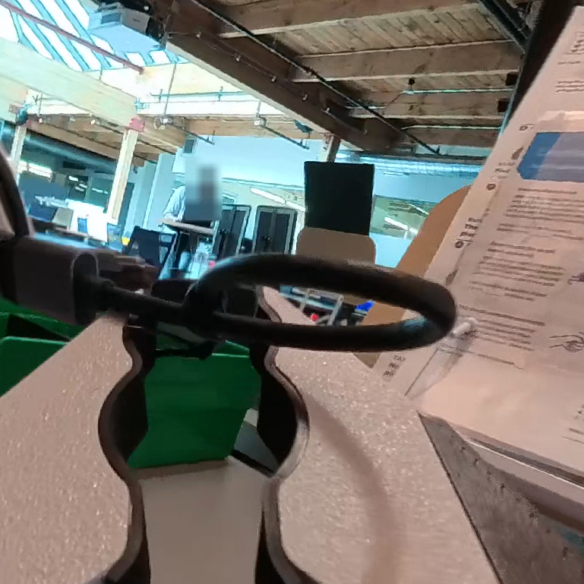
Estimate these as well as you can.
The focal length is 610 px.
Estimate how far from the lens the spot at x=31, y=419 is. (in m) 0.086 m
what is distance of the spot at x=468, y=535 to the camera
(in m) 0.076 m
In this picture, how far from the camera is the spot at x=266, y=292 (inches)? 4.9 in
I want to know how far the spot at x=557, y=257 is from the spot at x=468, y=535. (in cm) 42.0 cm
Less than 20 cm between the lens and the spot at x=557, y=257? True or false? false
